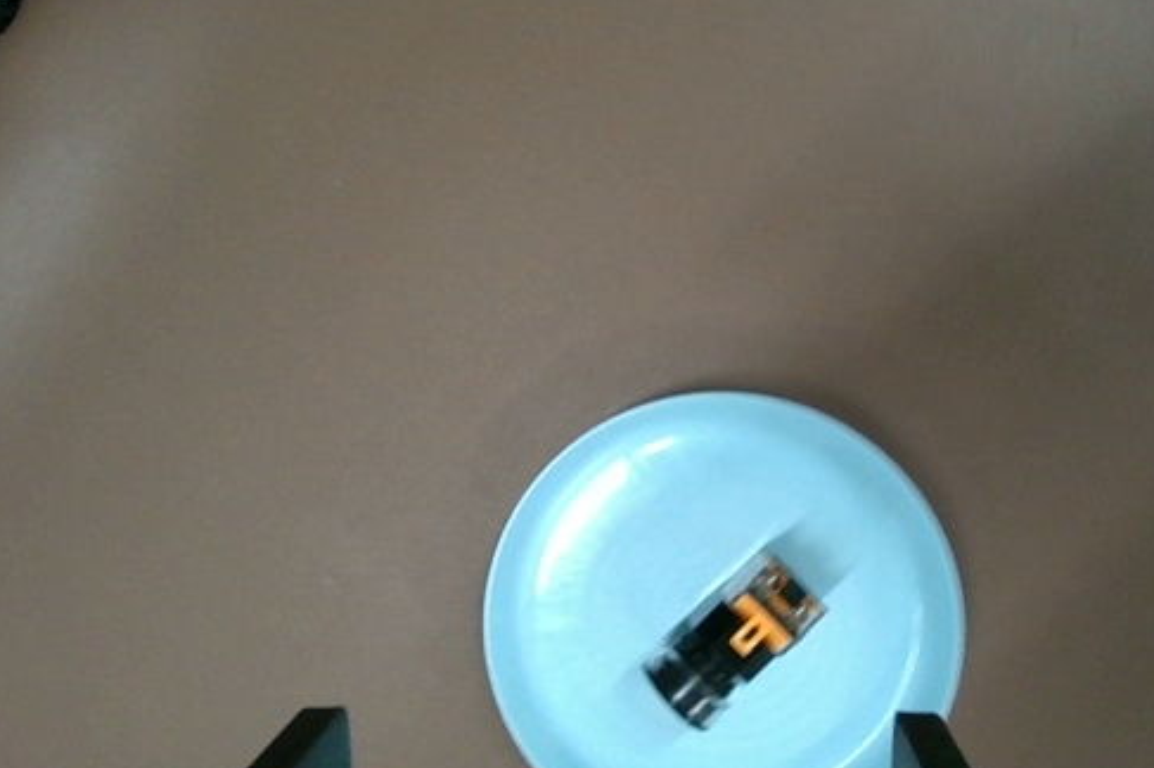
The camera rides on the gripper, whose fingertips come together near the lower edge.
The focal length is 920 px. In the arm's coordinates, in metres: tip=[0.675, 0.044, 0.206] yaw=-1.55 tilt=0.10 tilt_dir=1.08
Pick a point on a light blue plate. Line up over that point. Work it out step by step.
Light blue plate: at (655, 506)
Spot straight below the gripper: (699, 552)
Error right in the image ≈ -0.018 m
Error up in the image ≈ 0.019 m
Image right, in the arm's axes = (cos(yaw), sin(yaw)) = (cos(-1.55), sin(-1.55)) = (0.021, -1.000)
Image up, in the arm's axes = (-sin(yaw), cos(yaw)) = (1.000, 0.021)
Move = error right × image right + error up × image up = -0.018 × (0.021, -1.000) + 0.019 × (1.000, 0.021) = (0.019, 0.018) m
Target = tip + move = (0.675, 0.044) + (0.019, 0.018) = (0.694, 0.062) m
Distance to move = √(0.019² + 0.018²) = 0.026 m
Already lined up (within 0.02 m)? 0.026 ≥ 0.02, so no
